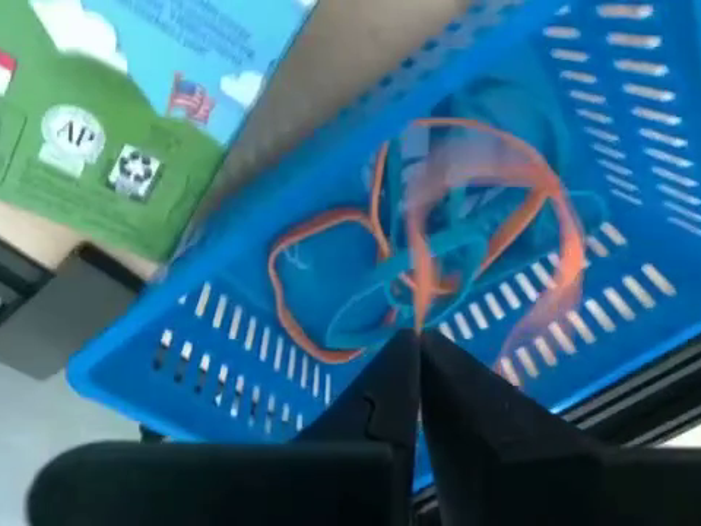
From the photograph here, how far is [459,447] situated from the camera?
7.0 centimetres

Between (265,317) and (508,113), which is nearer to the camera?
(508,113)

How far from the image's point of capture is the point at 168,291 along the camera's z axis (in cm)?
10.1

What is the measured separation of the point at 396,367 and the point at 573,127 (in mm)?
108

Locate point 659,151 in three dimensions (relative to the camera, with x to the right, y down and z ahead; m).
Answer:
(0.081, -0.029, 0.119)

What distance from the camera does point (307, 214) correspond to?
15.7 centimetres

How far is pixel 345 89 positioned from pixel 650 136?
83 mm

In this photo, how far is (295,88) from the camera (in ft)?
0.444

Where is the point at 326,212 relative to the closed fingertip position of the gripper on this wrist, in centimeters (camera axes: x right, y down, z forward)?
(-2.5, -3.5, 4.7)

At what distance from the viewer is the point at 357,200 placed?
154 mm

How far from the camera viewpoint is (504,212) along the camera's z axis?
0.153 m

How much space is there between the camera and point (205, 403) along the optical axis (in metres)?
0.138

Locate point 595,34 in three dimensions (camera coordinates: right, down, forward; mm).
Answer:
(59, -55, 109)

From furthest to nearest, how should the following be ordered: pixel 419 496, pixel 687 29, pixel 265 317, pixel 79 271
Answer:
pixel 419 496 > pixel 265 317 > pixel 79 271 > pixel 687 29

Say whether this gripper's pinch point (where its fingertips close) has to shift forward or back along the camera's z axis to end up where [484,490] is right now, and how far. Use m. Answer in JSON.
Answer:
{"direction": "back", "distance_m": 0.048}

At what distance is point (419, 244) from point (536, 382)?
5.9 centimetres

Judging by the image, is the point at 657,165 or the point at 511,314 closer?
the point at 657,165

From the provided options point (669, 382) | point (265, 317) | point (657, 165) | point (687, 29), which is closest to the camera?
point (687, 29)

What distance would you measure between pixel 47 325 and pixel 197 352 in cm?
5.8

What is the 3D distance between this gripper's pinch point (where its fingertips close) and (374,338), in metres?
0.082

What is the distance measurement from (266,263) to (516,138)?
0.301 feet

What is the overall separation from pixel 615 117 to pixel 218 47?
0.338ft

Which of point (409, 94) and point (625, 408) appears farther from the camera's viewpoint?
point (625, 408)

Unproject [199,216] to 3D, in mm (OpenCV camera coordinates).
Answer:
(-47, -14, 150)

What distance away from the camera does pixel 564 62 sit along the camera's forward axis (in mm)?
127

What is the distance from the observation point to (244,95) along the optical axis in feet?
0.354

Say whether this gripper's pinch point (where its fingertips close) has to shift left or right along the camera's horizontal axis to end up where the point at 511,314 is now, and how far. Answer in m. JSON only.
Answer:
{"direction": "right", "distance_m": 0.041}
